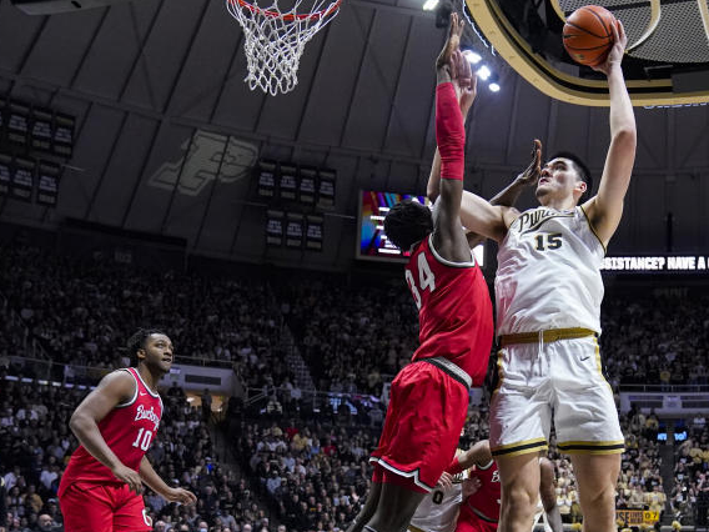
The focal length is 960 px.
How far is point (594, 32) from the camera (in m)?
4.79
